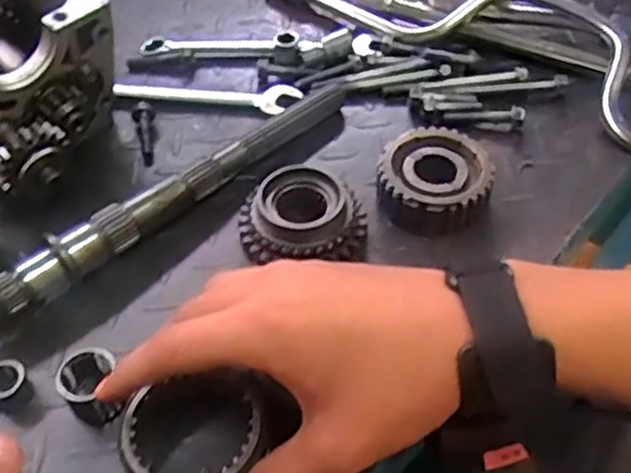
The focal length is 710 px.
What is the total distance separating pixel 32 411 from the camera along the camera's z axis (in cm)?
36.4

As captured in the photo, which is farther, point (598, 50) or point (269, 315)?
point (598, 50)

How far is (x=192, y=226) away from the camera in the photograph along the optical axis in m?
0.44

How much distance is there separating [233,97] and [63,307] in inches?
7.56

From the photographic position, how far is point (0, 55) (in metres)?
0.46

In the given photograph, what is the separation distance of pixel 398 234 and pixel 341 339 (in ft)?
0.54

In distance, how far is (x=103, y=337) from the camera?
39.0cm

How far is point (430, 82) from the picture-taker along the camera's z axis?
1.661ft

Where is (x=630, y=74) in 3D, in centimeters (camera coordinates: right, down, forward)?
(22.0, -11.3, 50.3)

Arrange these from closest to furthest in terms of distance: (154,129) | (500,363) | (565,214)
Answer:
(500,363), (565,214), (154,129)

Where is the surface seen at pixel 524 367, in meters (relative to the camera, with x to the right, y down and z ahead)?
(0.078, 0.049, 0.268)

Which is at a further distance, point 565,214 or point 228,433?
point 565,214

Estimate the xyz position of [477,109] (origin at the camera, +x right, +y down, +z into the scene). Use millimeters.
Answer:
(112, -87, 494)

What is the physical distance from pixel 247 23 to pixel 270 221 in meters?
0.24

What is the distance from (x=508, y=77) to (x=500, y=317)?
0.28 meters

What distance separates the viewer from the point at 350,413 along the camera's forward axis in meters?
0.28

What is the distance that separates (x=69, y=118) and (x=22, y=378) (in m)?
0.17

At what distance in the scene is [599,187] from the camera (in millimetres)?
450

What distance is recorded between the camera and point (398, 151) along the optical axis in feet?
1.45

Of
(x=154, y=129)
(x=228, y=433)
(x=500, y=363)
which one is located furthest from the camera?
(x=154, y=129)

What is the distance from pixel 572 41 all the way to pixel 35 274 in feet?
1.35

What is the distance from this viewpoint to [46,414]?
362 mm

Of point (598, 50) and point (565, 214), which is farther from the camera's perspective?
point (598, 50)
